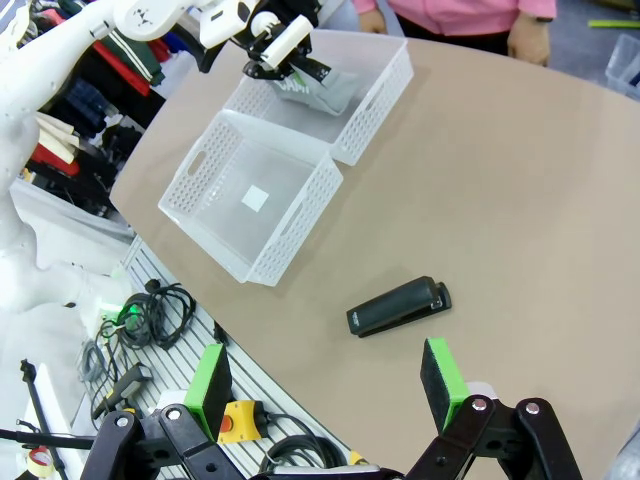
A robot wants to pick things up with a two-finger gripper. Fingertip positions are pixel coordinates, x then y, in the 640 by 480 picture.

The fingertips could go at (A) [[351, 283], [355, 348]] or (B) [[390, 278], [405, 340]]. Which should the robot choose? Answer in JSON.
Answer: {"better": "B", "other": "off_balance"}

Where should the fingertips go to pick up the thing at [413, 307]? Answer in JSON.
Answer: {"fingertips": [[392, 276], [405, 341]]}

